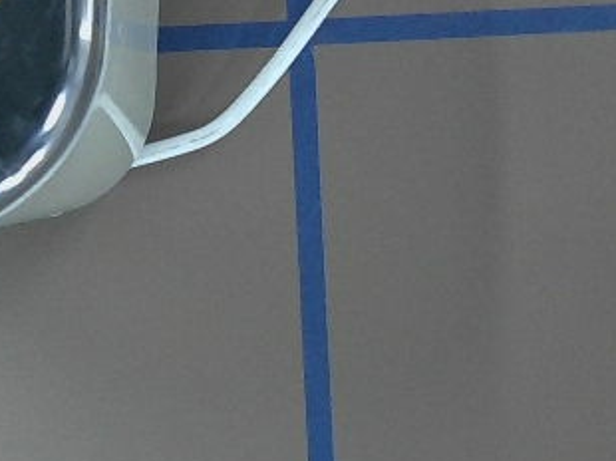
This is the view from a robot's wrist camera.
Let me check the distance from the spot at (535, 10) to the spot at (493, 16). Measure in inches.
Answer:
0.6 inches
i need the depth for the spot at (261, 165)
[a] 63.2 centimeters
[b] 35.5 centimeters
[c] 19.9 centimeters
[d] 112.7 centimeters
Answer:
[b]
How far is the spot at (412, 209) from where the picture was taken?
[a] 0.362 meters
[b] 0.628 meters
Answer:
[a]
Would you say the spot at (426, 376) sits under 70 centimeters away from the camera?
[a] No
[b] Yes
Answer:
[b]
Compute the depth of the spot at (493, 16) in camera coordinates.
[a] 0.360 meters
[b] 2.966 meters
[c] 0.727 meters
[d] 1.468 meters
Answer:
[a]
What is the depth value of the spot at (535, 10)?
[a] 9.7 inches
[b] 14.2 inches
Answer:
[b]
